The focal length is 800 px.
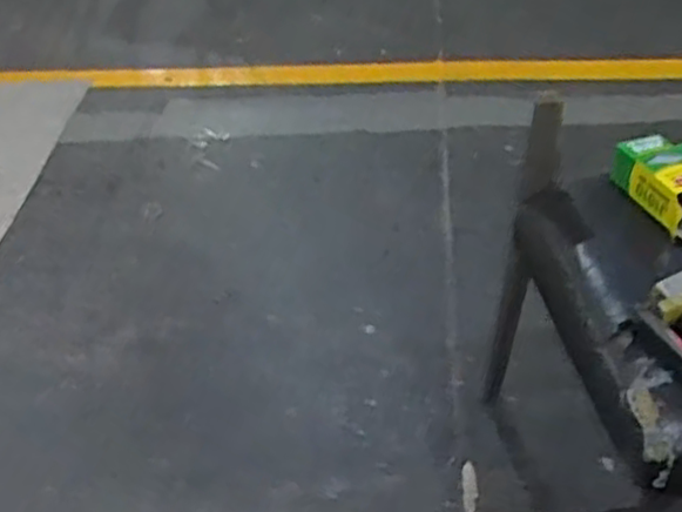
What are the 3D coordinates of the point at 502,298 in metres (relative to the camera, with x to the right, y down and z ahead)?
(0.299, 0.079, 1.490)

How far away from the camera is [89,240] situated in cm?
178.3

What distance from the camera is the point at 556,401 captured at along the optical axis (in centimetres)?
120.1

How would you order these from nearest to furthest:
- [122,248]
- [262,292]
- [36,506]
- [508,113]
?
1. [36,506]
2. [262,292]
3. [122,248]
4. [508,113]

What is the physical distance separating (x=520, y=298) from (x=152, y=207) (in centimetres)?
89.1

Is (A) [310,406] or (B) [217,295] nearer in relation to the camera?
(A) [310,406]

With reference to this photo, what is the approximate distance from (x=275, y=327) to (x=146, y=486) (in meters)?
0.39

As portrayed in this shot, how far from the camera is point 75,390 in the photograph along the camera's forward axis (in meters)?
1.46

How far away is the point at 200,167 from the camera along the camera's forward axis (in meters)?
1.98

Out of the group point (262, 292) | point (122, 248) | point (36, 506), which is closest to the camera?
point (36, 506)

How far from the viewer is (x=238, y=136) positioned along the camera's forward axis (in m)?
2.12

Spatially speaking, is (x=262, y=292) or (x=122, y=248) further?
(x=122, y=248)

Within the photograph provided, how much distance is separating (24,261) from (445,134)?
1.02 meters

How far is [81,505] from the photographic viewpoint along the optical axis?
4.189ft

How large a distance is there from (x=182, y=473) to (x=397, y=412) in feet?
1.20

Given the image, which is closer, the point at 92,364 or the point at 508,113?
the point at 92,364

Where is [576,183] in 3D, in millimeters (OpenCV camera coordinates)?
(302, -93, 1036)

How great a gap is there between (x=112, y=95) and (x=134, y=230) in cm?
66.1

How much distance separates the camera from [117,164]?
6.535 feet

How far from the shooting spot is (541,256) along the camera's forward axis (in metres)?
0.93

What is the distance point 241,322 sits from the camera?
5.023 ft

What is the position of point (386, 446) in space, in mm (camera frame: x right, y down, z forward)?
(72, 302, 1275)

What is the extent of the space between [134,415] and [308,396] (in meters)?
0.31
